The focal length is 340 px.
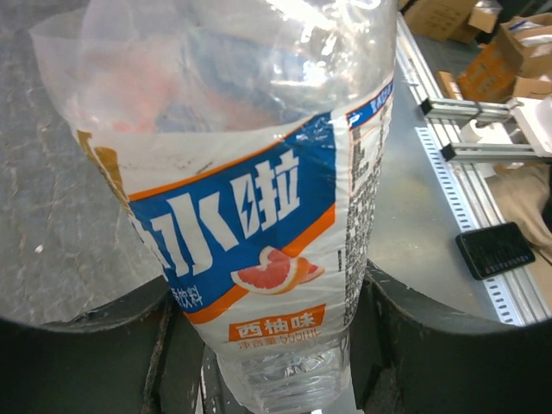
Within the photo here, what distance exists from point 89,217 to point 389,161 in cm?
47.7

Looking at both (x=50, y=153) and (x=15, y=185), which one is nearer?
(x=15, y=185)

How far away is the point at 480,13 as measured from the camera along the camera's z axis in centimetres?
245.3

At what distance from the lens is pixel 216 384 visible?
14.25 inches

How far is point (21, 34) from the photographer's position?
1.534 feet

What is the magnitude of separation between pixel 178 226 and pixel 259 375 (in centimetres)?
7.0

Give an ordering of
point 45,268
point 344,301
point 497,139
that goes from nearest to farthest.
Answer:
point 344,301, point 45,268, point 497,139

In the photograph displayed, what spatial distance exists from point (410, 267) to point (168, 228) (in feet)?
1.667

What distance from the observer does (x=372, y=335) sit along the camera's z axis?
95 mm

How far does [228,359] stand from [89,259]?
0.339m

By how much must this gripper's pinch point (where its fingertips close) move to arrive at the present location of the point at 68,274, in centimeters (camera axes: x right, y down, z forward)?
(-22.7, 5.2, 21.1)

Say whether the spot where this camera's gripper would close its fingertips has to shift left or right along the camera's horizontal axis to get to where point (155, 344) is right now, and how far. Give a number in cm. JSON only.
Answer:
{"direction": "left", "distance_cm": 2.6}

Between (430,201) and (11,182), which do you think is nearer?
(11,182)

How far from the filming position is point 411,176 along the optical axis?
1.993 ft

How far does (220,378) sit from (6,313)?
0.222 m

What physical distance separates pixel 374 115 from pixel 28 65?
0.557 meters

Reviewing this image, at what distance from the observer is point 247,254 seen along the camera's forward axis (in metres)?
0.068

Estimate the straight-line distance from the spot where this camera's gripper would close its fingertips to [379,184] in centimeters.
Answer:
45.8

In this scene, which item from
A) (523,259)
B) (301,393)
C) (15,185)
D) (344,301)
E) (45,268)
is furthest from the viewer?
(523,259)

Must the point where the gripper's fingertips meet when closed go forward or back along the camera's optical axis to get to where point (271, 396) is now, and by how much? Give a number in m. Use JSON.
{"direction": "back", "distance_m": 0.027}

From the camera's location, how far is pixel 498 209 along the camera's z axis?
25.66 inches

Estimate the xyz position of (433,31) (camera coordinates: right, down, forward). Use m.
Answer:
(1.162, -1.348, 2.554)

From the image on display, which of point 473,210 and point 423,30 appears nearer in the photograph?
point 473,210

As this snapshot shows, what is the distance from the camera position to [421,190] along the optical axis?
0.600 m

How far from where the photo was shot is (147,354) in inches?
2.78

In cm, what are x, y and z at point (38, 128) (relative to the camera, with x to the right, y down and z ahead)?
(-30.3, -10.0, 41.8)

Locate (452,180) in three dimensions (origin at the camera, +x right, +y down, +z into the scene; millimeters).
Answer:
(327, -52, 642)
